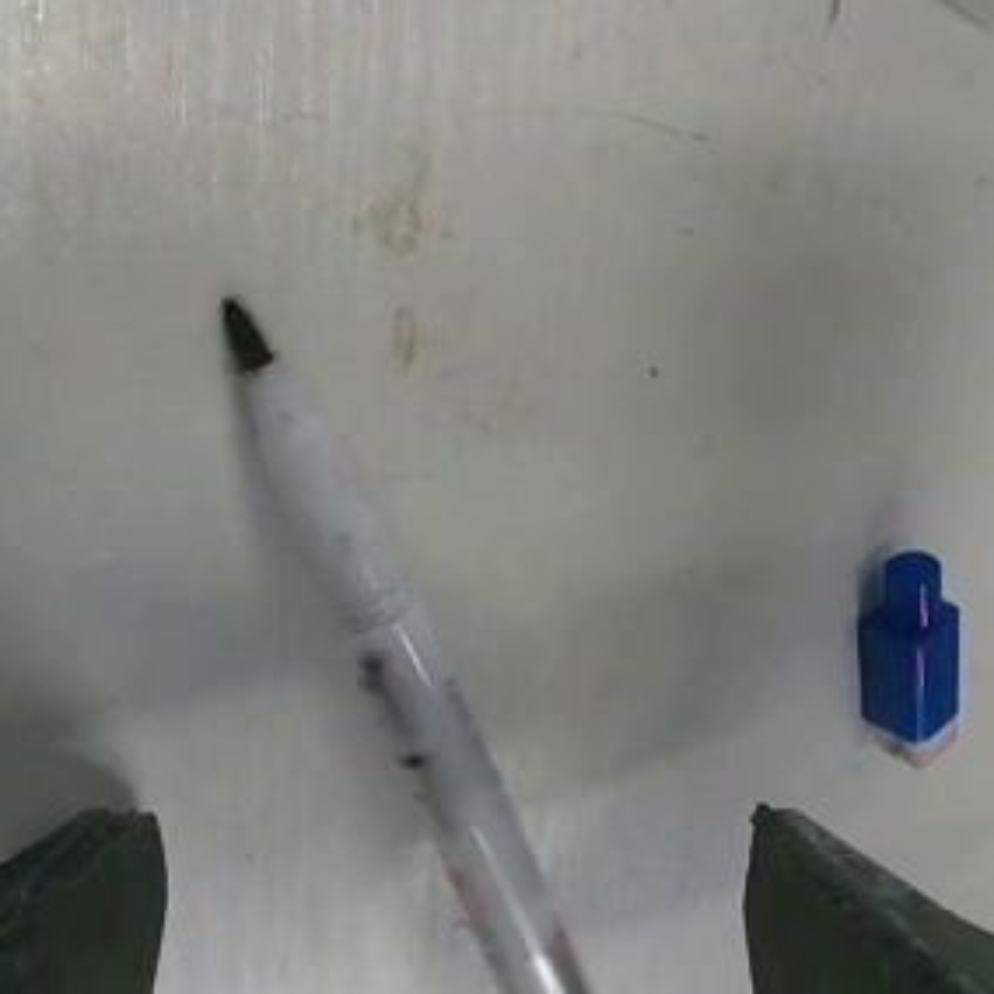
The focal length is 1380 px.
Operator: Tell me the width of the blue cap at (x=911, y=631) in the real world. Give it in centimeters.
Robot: 1.6
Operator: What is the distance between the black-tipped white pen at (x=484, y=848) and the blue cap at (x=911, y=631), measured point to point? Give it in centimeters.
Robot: 8.3
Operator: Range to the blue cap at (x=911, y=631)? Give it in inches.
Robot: 8.8
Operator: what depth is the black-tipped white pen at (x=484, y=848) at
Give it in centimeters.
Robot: 19.2
